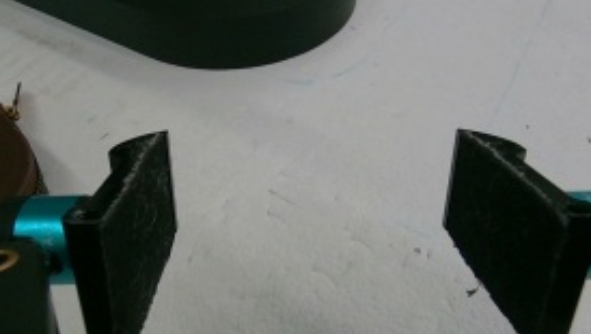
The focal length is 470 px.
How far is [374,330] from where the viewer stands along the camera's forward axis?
0.152 metres

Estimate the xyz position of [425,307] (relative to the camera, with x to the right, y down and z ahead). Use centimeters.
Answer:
(4.4, 4.7, 15.7)

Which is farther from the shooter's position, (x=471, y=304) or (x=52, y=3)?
(x=52, y=3)

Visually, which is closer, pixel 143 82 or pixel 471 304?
pixel 471 304

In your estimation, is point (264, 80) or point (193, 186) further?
point (264, 80)

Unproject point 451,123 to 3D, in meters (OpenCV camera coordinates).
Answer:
(0.071, -0.019, 0.218)

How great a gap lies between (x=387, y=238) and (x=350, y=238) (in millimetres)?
14

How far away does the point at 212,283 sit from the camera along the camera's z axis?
0.163m

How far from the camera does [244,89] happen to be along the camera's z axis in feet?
0.768

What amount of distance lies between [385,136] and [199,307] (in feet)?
0.360

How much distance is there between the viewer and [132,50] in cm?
25.6

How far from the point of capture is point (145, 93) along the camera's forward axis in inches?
9.14

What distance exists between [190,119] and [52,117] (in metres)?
0.067

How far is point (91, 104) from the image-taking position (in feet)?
0.743

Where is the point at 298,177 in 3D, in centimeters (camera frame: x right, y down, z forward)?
(0.1, 0.5, 19.5)

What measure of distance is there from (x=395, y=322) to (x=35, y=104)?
195mm

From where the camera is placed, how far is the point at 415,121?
218 mm

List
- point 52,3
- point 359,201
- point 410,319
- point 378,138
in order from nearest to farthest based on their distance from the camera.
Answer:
point 410,319
point 359,201
point 378,138
point 52,3

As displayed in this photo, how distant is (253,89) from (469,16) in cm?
13.7

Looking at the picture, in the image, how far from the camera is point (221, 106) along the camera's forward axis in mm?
226

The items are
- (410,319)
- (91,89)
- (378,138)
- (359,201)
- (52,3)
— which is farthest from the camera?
(52,3)

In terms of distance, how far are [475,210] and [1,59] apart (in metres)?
0.260

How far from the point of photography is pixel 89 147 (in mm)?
207
